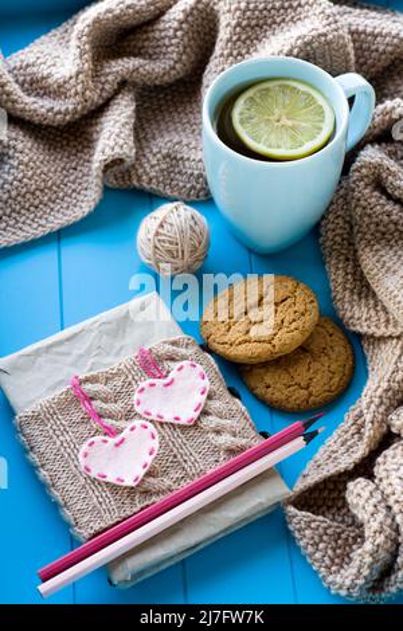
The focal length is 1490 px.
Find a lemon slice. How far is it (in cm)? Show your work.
Position in the image: (282, 118)
Opposite edges: (231, 113), (333, 125)
Size in pixels = √((333 - 231)² + (125 - 113)²) = 103 px
Real size ≈ 5.4 cm
Depth = focal length × real size / size in pixels = 1490 × 5.4 / 103 = 78.1 cm
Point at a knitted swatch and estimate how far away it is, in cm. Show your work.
Position in the image: (116, 407)
Opposite edges: (38, 469), (239, 404)
Size in pixels = √((239 - 38)² + (469 - 404)²) = 211 px
Real size ≈ 10.7 cm
Depth = focal length × real size / size in pixels = 1490 × 10.7 / 211 = 75.6 cm
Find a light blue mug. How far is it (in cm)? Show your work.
Position in the image: (288, 183)
Opposite edges: (243, 242), (320, 69)
Size in pixels = √((320 - 243)² + (242 - 69)²) = 189 px
Real size ≈ 9.9 cm
Depth = focal length × real size / size in pixels = 1490 × 9.9 / 189 = 78.0 cm
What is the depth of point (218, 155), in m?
0.765
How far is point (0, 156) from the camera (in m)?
0.838
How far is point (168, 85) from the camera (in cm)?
86.7
